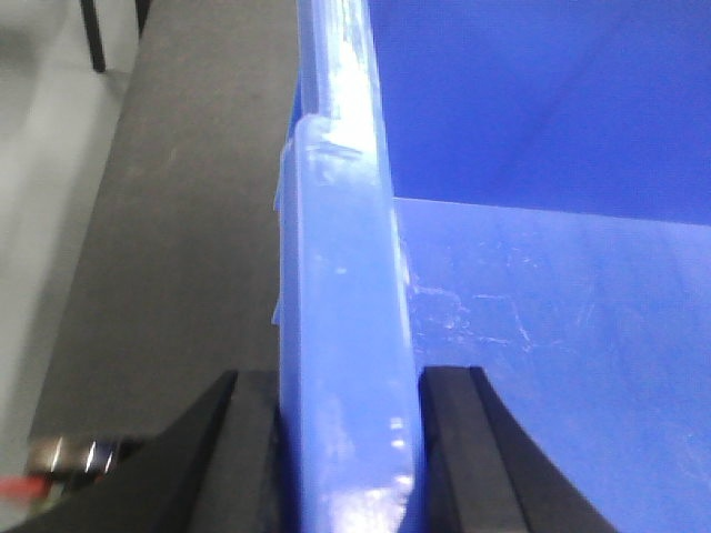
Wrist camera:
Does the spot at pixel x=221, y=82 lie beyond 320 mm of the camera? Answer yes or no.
yes

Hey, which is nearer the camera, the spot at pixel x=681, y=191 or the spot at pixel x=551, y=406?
the spot at pixel x=551, y=406

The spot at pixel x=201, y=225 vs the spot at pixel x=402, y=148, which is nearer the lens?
the spot at pixel x=402, y=148

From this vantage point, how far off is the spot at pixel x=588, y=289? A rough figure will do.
330 mm

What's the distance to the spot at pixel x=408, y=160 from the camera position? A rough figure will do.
303 mm

